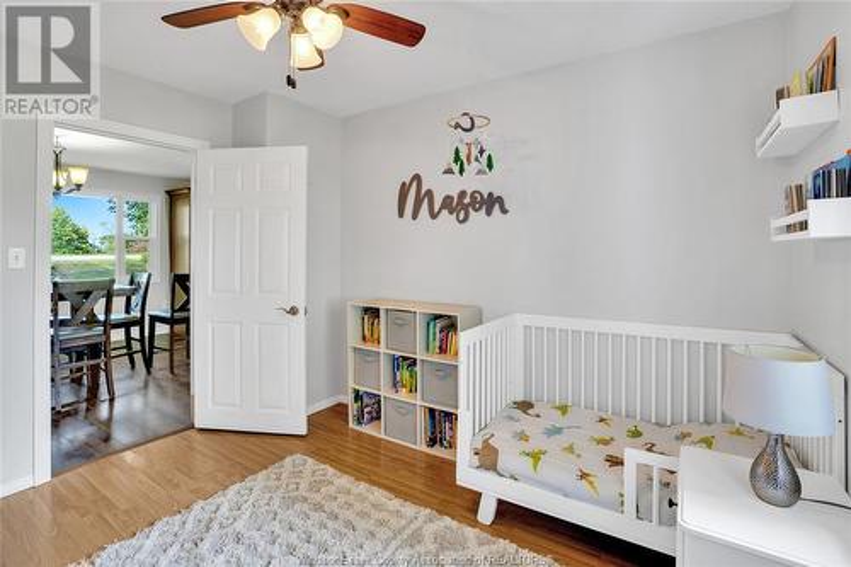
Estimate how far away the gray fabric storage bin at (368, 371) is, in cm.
307.6
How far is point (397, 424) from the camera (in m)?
2.875
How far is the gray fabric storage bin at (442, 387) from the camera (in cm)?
270.7
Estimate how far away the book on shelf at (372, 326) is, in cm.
313.5
